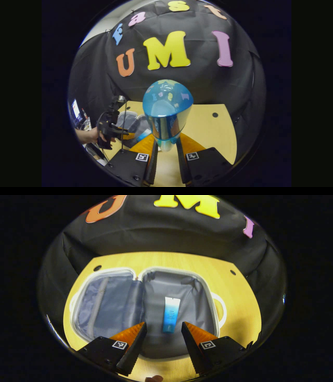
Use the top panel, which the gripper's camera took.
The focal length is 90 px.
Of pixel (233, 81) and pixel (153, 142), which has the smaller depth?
pixel (153, 142)
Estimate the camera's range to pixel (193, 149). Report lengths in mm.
81 millimetres
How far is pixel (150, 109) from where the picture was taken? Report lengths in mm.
60 millimetres
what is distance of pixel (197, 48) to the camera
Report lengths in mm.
510 millimetres
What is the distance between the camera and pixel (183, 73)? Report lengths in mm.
666 millimetres
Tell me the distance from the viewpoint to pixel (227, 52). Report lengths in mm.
429 millimetres
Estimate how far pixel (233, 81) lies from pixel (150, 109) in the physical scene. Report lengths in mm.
809 millimetres
